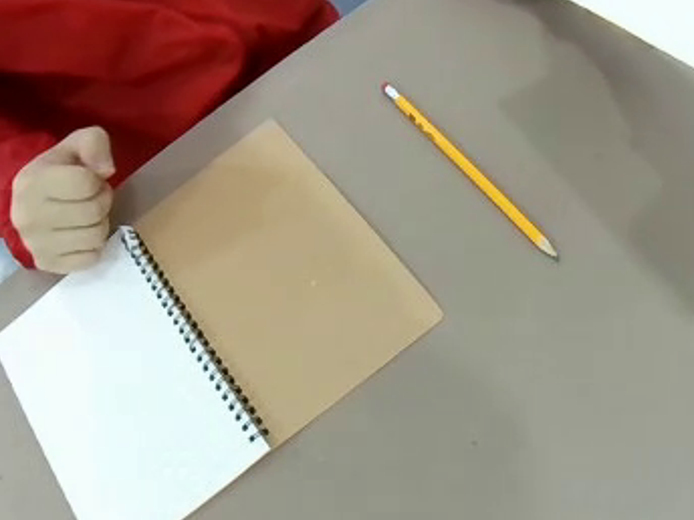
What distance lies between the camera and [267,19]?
0.634 metres

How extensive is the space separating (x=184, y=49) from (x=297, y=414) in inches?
12.78

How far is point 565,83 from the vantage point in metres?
0.498

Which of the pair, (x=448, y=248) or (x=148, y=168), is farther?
(x=148, y=168)

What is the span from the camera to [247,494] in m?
0.440

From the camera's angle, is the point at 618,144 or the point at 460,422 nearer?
the point at 460,422

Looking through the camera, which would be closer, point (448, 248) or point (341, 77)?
point (448, 248)

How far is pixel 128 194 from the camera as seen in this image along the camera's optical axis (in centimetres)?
55.5

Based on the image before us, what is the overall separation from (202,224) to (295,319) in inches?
4.23

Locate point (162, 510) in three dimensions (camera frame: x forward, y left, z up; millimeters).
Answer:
(446, 121, -162)

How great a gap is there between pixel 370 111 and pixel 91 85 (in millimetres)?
252

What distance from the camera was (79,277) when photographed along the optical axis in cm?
53.1

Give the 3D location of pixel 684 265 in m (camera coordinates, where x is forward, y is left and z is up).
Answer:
(0.427, -0.212, 0.000)

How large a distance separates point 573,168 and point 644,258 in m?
0.079

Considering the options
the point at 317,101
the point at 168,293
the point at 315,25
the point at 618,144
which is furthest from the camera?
the point at 315,25

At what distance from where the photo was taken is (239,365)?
1.557 feet

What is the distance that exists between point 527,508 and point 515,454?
0.033 m

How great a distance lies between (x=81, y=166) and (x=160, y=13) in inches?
6.57

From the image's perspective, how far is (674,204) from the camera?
444mm

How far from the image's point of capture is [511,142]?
1.607 ft

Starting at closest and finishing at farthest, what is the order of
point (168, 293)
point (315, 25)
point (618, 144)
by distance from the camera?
1. point (618, 144)
2. point (168, 293)
3. point (315, 25)

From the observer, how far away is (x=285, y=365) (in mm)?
467

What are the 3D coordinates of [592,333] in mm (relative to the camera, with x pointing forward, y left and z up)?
(426, -149, -43)
